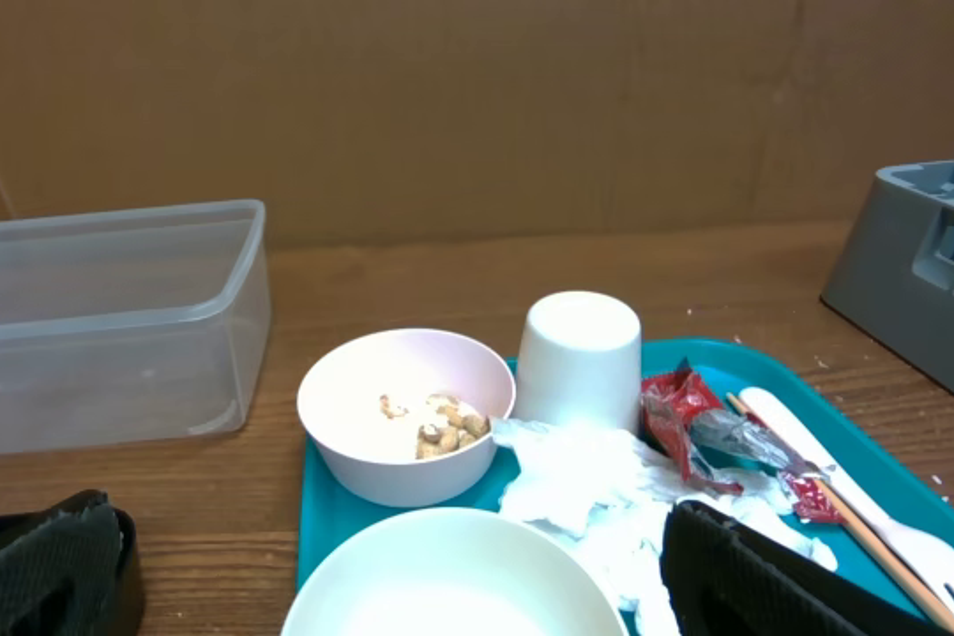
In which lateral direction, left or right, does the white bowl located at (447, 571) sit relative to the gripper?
Compared with the jaws, the white bowl located at (447, 571) is off to the right.
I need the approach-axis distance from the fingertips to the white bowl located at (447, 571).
The gripper's remaining advance to be level with the white bowl located at (447, 571) is 0.099 meters.
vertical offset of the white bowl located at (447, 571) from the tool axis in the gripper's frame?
In the gripper's frame, the vertical correction needed to align with the white bowl located at (447, 571) is 0.129 meters down.
